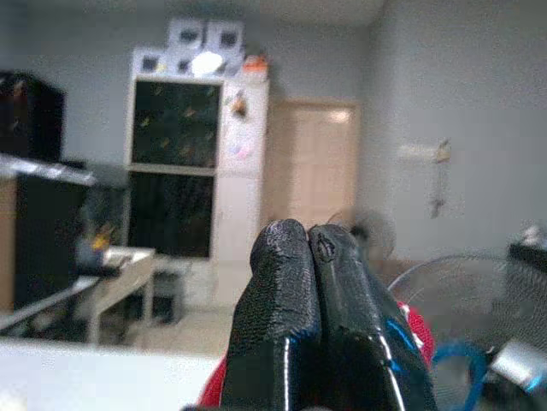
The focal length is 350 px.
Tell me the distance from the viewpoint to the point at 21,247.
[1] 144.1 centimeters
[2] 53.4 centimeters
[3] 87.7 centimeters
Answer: [3] 87.7 centimeters
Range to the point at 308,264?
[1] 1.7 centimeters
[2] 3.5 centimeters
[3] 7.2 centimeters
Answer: [3] 7.2 centimeters
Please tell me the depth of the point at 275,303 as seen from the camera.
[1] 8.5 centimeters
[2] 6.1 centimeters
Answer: [2] 6.1 centimeters
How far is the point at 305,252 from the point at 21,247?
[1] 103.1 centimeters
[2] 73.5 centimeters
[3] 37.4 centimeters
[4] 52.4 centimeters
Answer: [1] 103.1 centimeters
